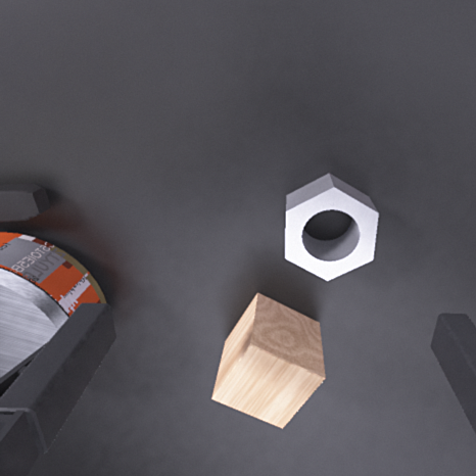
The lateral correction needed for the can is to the left.
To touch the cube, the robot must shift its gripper 0.003 m left, 0.038 m down and 0.021 m forward.
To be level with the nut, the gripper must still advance 0.048 m.
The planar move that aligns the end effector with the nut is 0.027 m right and 0.003 m up.
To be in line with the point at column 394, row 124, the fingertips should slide 0.051 m right.
